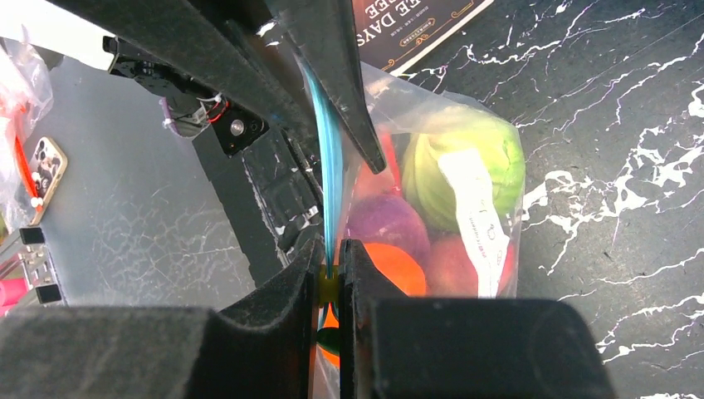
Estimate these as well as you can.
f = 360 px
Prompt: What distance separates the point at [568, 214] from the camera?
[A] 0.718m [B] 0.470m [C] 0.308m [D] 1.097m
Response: C

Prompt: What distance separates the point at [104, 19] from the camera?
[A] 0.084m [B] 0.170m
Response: A

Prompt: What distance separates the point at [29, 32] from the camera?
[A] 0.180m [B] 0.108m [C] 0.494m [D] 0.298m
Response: D

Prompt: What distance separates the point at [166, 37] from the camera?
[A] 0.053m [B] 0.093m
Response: B

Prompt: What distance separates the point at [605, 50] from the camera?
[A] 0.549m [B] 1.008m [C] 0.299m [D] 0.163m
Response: C

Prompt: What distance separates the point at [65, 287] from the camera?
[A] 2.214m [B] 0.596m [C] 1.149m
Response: B

